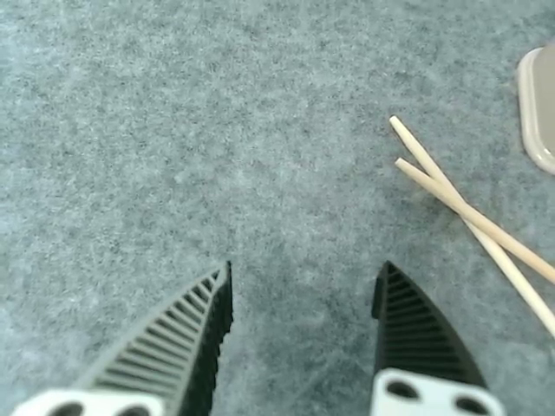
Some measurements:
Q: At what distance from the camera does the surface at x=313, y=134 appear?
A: The surface at x=313, y=134 sits about 16.6 centimetres away.
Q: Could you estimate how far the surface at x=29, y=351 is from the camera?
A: About 14.6 centimetres from the camera.
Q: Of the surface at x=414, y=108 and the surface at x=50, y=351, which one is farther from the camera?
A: The surface at x=414, y=108 is farther.
